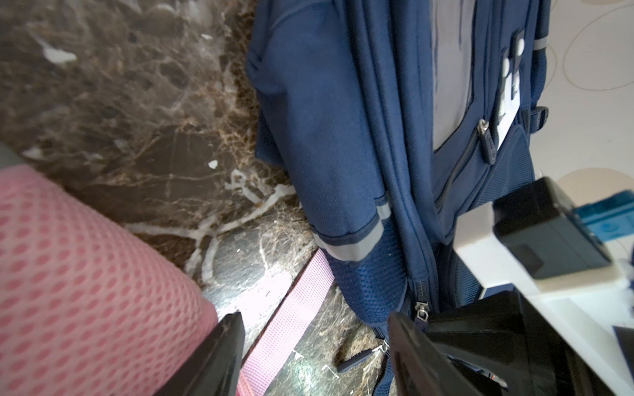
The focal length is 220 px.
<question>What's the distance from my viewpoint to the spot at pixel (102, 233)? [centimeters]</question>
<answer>6.4 centimeters</answer>
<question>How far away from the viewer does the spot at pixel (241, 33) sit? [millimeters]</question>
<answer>104 millimeters</answer>
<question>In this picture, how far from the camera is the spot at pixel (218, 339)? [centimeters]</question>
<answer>7.6 centimeters</answer>
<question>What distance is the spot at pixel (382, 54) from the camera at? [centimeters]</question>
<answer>9.5 centimeters</answer>
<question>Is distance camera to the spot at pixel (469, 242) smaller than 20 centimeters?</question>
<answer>yes</answer>
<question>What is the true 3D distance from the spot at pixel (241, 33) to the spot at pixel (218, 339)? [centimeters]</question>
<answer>12.1 centimeters</answer>
